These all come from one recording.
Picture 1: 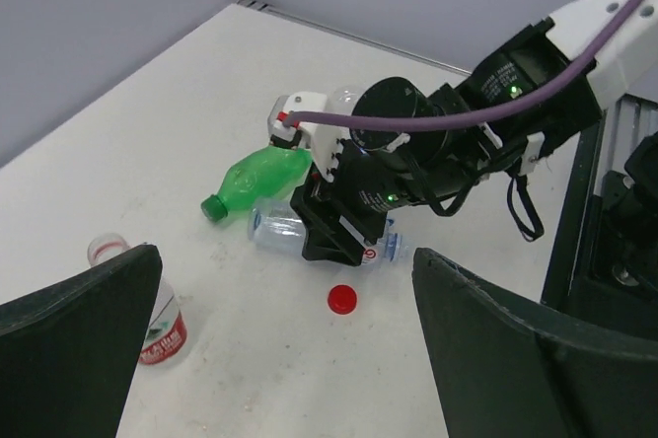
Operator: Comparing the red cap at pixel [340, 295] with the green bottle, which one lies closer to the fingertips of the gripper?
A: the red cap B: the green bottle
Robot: A
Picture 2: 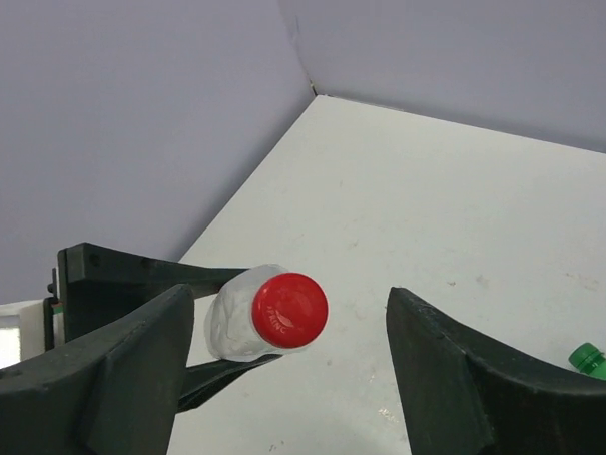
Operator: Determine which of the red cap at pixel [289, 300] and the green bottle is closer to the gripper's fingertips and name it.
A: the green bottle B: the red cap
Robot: B
